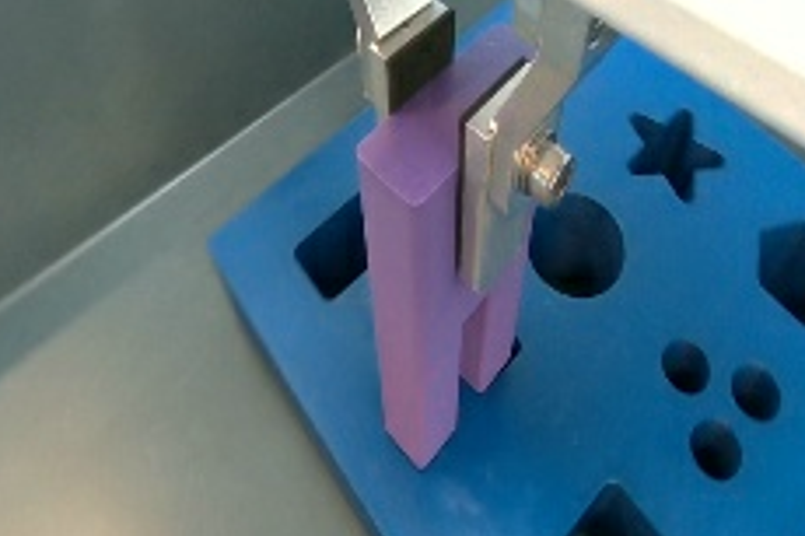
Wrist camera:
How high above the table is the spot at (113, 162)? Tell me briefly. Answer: Measured up from the table, the spot at (113, 162) is at 0.8 inches.
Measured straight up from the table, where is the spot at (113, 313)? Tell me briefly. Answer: Relative to the table, the height of the spot at (113, 313) is 0.0 inches.
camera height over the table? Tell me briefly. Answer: The camera is 9.5 inches above the table.
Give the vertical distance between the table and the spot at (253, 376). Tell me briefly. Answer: Measured up from the table, the spot at (253, 376) is at 0.0 inches.
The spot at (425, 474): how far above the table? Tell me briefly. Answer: Measured up from the table, the spot at (425, 474) is at 2.0 inches.
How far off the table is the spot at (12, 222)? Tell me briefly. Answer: Measured up from the table, the spot at (12, 222) is at 1.0 inches.
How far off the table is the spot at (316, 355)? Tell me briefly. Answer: Measured up from the table, the spot at (316, 355) is at 2.0 inches.
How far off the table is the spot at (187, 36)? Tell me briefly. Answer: The spot at (187, 36) is 1.9 inches above the table.
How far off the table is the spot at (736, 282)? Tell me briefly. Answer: Measured up from the table, the spot at (736, 282) is at 2.0 inches.
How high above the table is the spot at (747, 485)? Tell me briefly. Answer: Measured up from the table, the spot at (747, 485) is at 2.0 inches.
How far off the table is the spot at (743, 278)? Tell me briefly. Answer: Relative to the table, the height of the spot at (743, 278) is 2.0 inches.
